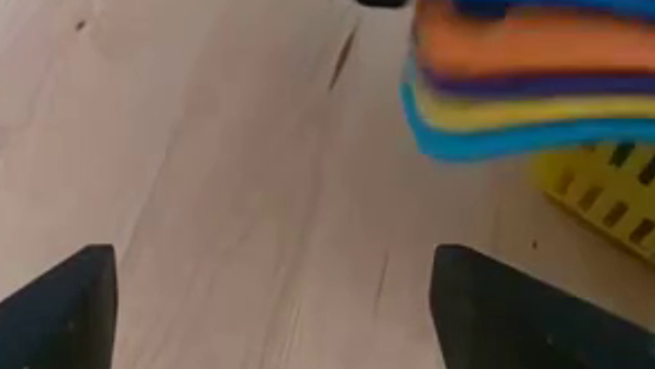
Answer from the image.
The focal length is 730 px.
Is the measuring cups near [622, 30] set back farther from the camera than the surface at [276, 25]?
nope
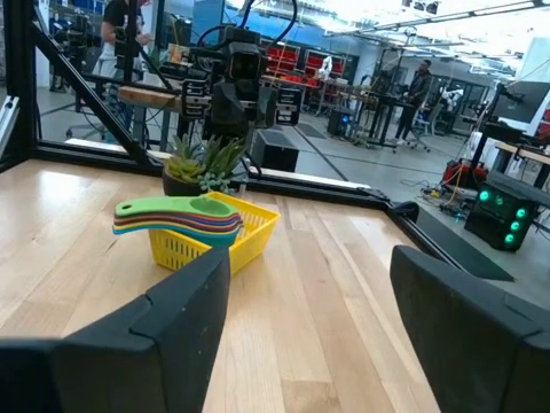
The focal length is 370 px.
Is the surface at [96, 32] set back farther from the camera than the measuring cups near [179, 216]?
yep
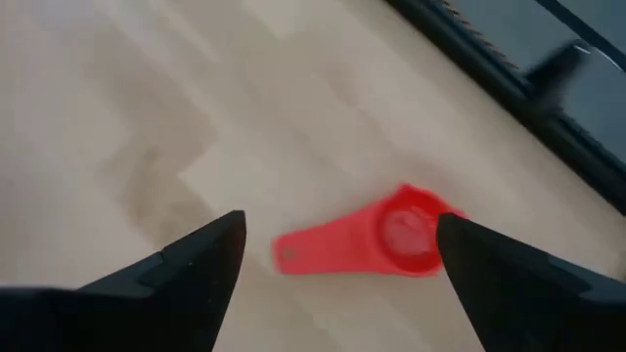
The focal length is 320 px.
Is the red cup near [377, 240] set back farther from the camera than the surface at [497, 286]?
yep
